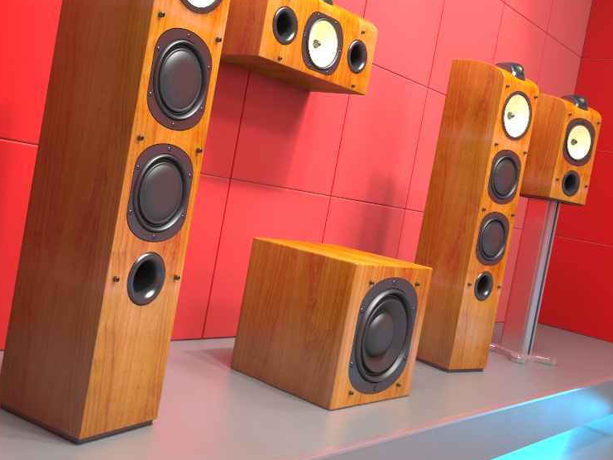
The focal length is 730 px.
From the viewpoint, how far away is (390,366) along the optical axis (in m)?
1.95

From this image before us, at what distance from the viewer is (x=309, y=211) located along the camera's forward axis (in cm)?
254

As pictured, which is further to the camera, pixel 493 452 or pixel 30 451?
pixel 493 452

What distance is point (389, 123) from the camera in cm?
280

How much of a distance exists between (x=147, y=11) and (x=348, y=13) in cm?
104

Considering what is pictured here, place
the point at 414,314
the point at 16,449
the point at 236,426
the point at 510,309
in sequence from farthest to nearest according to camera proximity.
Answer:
1. the point at 510,309
2. the point at 414,314
3. the point at 236,426
4. the point at 16,449

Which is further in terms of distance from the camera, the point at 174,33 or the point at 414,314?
the point at 414,314

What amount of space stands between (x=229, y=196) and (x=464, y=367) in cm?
98

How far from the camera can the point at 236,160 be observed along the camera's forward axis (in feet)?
7.31

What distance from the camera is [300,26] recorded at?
79.0 inches

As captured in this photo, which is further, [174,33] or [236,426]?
[236,426]

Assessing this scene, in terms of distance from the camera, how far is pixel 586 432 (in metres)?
2.97

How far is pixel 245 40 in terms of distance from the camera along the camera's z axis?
1943 millimetres

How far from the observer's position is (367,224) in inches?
111

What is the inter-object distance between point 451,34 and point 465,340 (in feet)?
4.31

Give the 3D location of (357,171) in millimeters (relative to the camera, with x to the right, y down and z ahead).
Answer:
(189, -216, 2708)

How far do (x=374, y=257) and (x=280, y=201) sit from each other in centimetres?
52

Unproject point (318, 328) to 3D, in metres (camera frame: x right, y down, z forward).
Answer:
(0.03, 0.24, 1.80)

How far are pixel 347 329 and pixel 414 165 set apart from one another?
138cm

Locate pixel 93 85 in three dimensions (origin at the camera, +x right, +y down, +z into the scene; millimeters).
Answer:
(-381, -258, 1302)

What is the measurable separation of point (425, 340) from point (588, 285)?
6.11 feet

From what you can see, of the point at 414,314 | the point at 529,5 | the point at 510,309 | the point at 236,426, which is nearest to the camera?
the point at 236,426

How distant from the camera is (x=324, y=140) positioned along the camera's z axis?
253 centimetres
